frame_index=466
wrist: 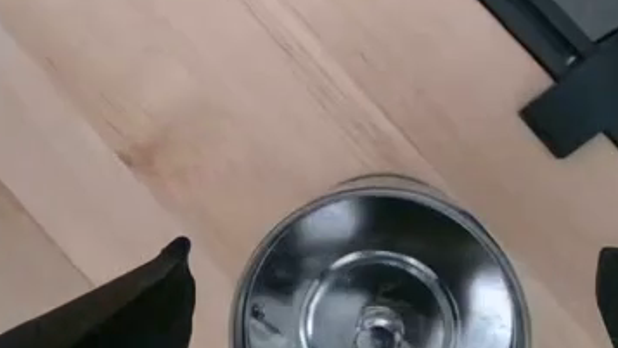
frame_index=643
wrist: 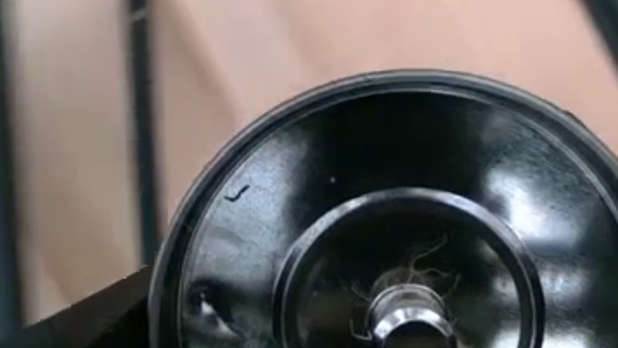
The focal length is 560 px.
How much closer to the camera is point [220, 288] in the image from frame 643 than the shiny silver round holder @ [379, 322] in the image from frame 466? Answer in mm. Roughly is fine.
53 millimeters.
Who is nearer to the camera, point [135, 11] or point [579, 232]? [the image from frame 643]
Point [579, 232].
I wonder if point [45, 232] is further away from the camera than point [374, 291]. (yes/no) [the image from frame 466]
Yes.
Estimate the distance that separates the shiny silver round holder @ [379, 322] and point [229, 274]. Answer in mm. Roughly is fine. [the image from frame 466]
112 millimeters.
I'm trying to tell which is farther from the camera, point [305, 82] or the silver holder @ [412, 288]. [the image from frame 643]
Point [305, 82].
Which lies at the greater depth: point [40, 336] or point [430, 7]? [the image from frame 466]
Point [430, 7].
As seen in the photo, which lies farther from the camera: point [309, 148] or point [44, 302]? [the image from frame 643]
Point [44, 302].
